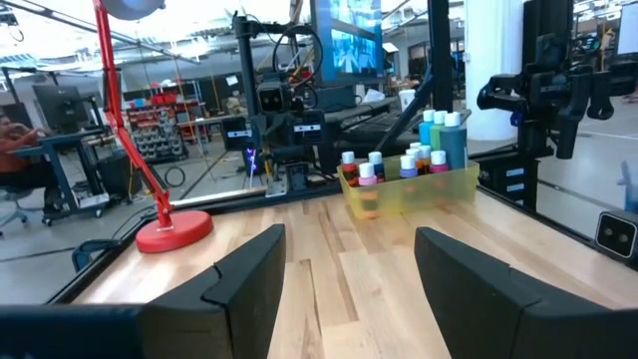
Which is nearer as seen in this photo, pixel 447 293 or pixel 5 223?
pixel 447 293

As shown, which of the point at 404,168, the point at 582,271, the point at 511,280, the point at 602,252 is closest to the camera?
the point at 511,280

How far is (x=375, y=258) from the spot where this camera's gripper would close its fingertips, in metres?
0.277

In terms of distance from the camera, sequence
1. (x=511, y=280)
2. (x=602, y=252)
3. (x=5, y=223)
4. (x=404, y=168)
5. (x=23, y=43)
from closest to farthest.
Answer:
(x=511, y=280) < (x=602, y=252) < (x=404, y=168) < (x=5, y=223) < (x=23, y=43)

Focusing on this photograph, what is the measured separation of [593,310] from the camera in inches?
2.17

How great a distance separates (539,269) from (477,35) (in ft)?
7.814

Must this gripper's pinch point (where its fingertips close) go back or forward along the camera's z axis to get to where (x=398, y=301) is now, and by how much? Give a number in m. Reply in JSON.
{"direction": "forward", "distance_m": 0.198}

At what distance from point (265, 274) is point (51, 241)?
112.73 inches

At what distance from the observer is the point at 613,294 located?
285mm

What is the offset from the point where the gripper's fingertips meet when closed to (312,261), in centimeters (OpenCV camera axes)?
(-2.1, 7.4, 27.2)

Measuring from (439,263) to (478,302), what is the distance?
1.8cm

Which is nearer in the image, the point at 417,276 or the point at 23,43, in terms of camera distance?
the point at 417,276

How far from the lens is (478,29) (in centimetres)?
223.2

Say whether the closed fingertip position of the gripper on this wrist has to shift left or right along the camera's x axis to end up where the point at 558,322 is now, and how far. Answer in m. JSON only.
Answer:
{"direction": "right", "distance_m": 0.027}

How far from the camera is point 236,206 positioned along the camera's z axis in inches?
21.58

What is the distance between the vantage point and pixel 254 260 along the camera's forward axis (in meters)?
0.078

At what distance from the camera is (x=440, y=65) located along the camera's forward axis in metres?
0.651

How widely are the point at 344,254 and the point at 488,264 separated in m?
0.318

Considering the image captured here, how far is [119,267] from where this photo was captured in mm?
416

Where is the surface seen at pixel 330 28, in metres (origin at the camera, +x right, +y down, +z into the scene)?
(0.027, -0.488, 1.018)

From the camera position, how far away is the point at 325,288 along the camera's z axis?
337 millimetres

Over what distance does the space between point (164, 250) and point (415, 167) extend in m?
0.404

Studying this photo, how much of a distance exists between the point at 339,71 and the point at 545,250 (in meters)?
0.889

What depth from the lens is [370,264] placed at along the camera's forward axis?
36.5 centimetres

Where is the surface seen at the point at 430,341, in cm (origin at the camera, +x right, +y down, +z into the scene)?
(8.9, 13.1, 26.4)

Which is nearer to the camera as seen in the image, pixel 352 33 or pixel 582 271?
pixel 582 271

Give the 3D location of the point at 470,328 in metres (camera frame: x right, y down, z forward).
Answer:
(0.035, 0.034, 0.075)
